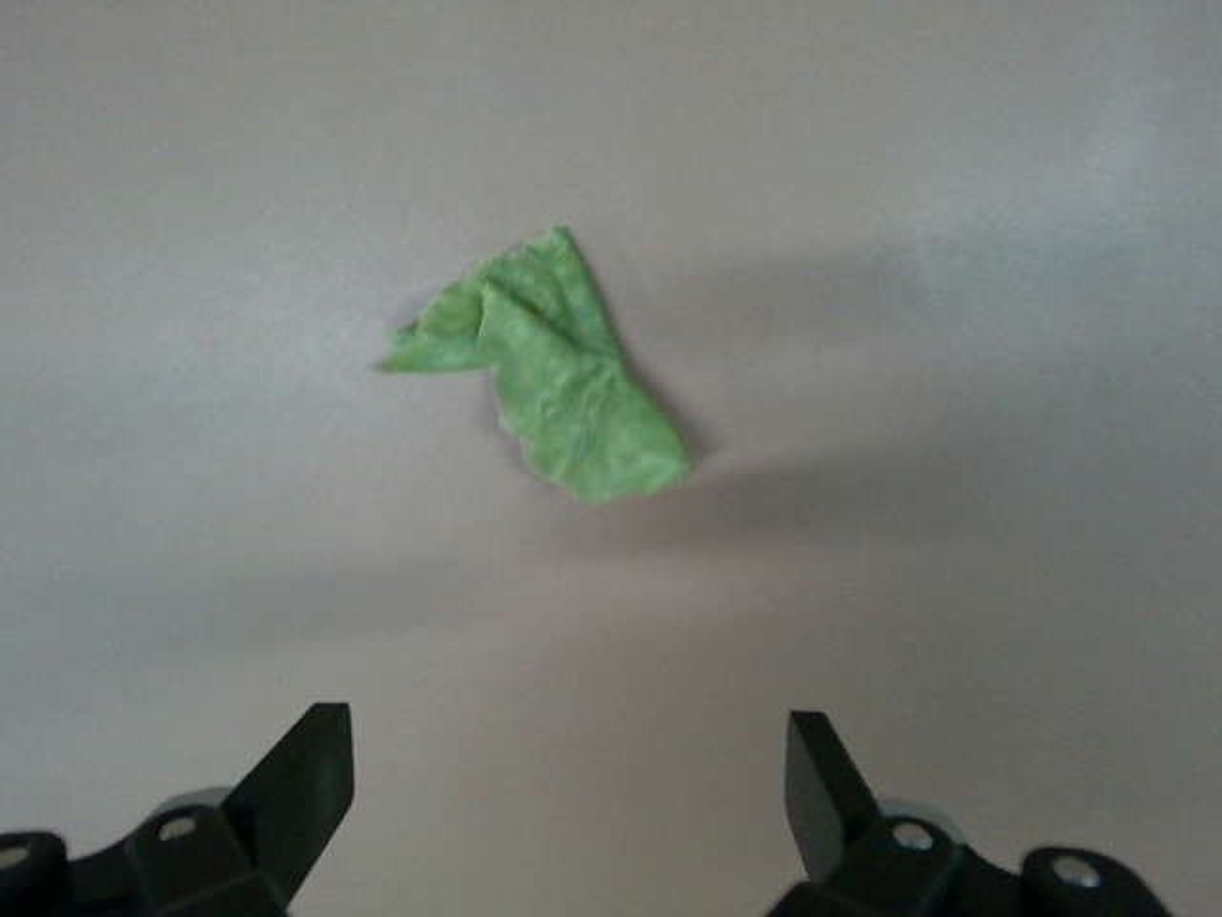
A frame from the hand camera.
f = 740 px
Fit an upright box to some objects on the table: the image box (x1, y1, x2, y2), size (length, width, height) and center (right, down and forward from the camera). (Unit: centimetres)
green cloth: [380, 227, 689, 502], [10.7, 8.8, 2.7], [-3.3, -2.5, 29.6] cm

